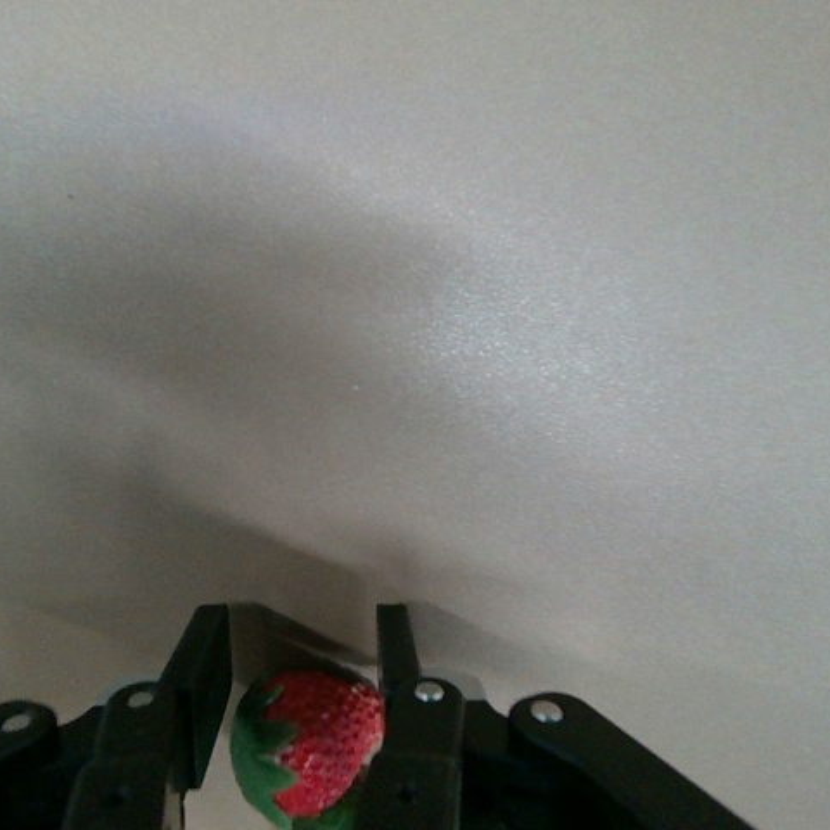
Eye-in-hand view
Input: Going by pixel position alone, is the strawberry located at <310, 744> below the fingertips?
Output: Yes.
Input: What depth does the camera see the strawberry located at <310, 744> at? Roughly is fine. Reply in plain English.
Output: The estimated depth of the strawberry located at <310, 744> from the camera is 0.14 m.
